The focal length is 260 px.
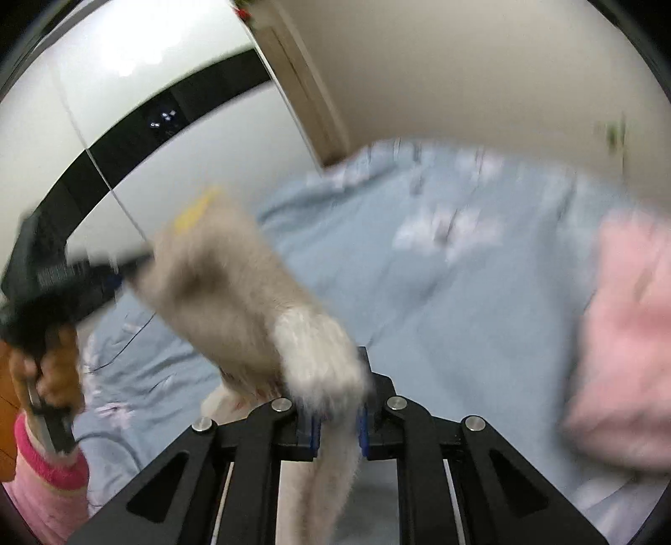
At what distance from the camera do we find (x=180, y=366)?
1.718ft

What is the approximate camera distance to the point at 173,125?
2.096 metres

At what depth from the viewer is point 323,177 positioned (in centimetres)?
78.6

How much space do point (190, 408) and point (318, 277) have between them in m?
0.413

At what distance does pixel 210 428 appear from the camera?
0.066m

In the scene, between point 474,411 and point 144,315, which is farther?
point 144,315

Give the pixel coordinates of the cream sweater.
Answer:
(235,294)

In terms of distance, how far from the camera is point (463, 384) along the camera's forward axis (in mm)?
249

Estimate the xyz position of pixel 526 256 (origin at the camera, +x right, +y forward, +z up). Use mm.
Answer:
(272, 291, 45)

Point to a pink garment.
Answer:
[621, 336]

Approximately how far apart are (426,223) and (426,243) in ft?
0.248

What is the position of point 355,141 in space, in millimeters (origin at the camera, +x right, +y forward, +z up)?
(229, 2530, 1627)

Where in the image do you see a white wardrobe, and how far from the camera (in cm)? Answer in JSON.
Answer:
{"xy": [147, 126], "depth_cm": 191.3}

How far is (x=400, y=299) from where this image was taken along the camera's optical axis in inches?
14.81

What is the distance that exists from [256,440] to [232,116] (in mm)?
1414

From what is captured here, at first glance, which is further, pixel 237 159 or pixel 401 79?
pixel 401 79

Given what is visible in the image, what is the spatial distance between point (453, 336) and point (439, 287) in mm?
86

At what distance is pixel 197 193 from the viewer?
109.5cm

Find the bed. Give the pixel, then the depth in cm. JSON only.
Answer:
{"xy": [420, 294], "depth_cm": 36.7}

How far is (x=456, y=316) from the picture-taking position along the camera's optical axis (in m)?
0.312

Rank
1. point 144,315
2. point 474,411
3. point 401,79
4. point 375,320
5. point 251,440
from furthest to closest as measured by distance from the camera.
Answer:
point 401,79 > point 144,315 > point 375,320 > point 474,411 > point 251,440
